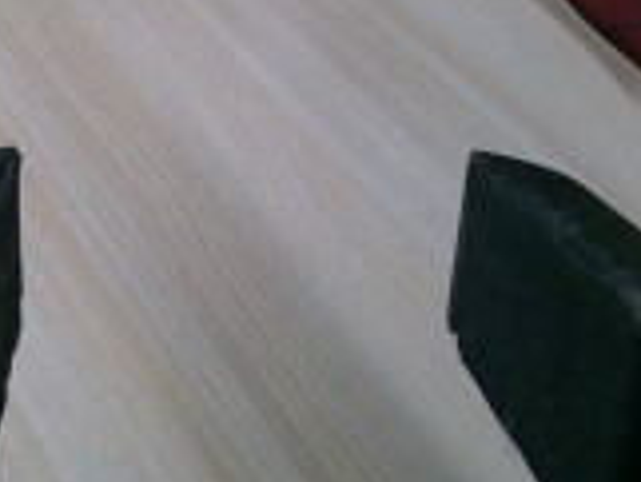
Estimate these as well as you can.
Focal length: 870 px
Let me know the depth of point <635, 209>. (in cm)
Around 18.9 cm.
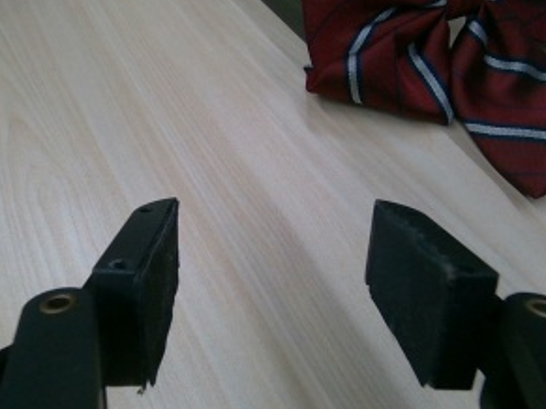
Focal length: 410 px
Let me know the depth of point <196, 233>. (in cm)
Around 18.4 cm.
